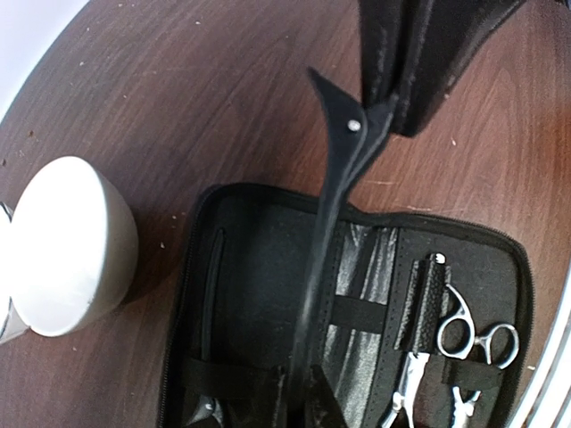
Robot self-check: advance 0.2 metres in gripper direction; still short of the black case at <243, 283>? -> No
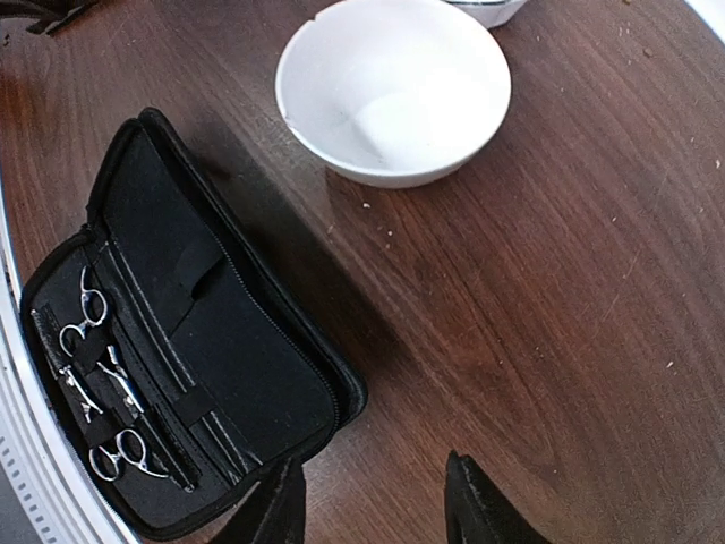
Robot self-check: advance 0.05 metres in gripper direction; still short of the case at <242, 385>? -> Yes
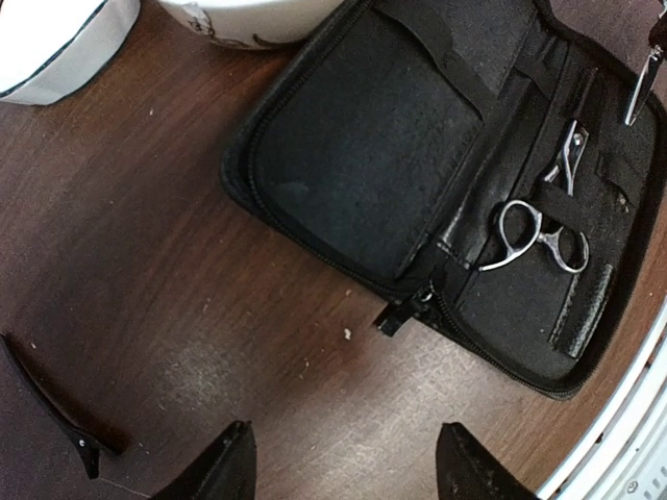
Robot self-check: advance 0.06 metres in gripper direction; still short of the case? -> Yes
